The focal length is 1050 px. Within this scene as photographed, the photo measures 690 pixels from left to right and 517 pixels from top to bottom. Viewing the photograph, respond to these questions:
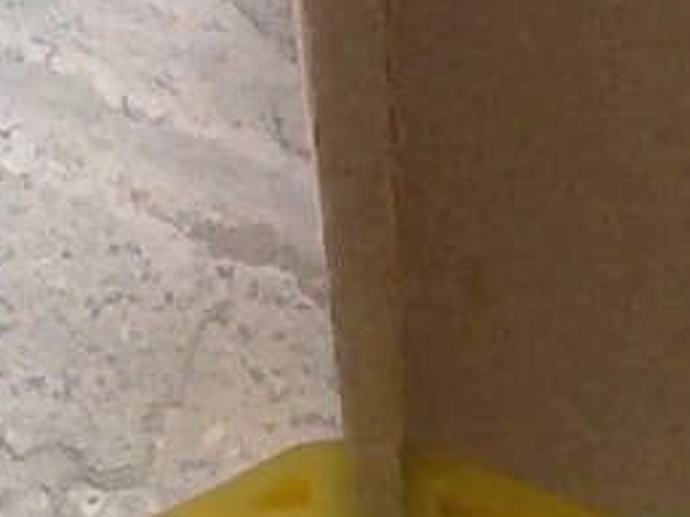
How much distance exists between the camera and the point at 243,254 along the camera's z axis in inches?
5.13

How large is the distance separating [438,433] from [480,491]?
4.3 cm

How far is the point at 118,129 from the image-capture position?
127 mm

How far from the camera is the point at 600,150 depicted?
11.7 centimetres

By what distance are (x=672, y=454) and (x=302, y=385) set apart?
0.147 feet

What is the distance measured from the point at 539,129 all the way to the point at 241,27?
3.8 cm

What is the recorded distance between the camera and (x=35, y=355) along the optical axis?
0.130 meters

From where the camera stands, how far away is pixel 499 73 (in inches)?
4.54

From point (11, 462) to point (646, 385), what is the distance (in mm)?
77

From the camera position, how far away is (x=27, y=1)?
0.123 m

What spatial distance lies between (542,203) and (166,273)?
0.046 metres

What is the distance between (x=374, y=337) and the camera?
7.0cm

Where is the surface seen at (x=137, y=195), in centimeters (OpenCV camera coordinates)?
(-2.5, -0.8, 12.8)

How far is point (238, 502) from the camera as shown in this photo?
0.082 meters

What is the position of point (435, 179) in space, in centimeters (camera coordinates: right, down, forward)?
(1.0, -0.9, 11.9)

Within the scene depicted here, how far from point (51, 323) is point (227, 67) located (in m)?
0.038

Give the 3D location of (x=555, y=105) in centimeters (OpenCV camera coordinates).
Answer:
(2.4, -1.7, 11.6)

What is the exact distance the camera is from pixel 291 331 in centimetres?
13.2
